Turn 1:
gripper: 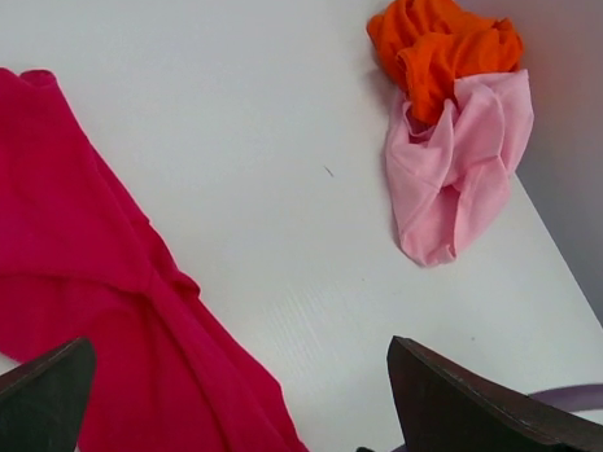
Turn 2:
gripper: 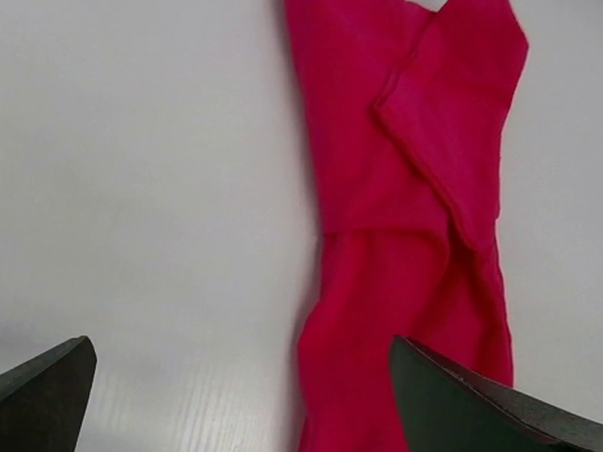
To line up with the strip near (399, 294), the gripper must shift right.
